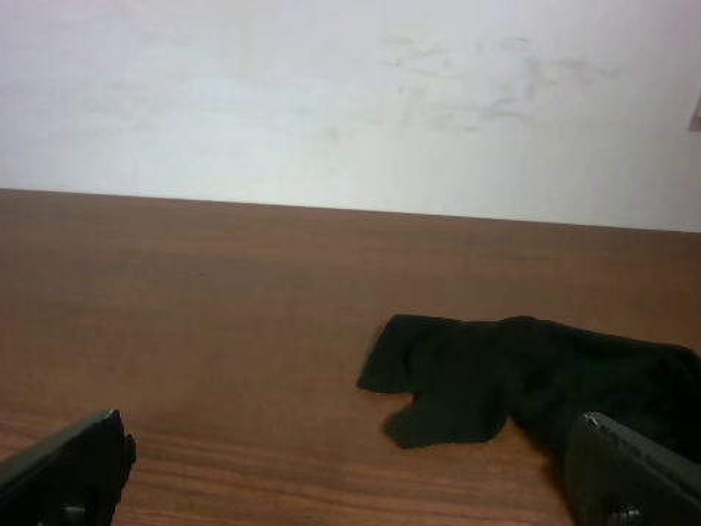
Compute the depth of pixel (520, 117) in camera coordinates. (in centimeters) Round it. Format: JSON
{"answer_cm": 55}

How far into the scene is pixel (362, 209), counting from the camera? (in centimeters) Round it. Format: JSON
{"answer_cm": 63}

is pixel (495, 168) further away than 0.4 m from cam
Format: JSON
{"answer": true}

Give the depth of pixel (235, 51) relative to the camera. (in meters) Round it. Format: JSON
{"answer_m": 0.55}

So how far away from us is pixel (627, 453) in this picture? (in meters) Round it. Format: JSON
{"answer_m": 0.08}

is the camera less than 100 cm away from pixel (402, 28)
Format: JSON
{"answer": true}

